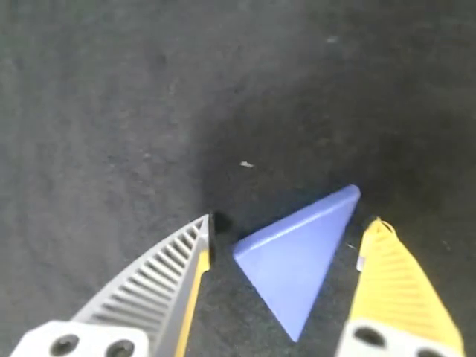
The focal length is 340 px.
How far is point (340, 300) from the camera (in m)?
0.131
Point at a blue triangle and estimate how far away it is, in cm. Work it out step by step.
Position in the image: (293, 261)
Opposite edges: (254, 233), (329, 265)
Size in pixels = √((329 - 254)² + (265 - 233)²) = 82 px
Actual size ≈ 2.9 cm
Distance from the camera = focal length · actual size / size in pixels = 340 · 2.9 / 82 = 12.0 cm
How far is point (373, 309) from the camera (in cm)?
8.3
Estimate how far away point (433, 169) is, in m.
0.111
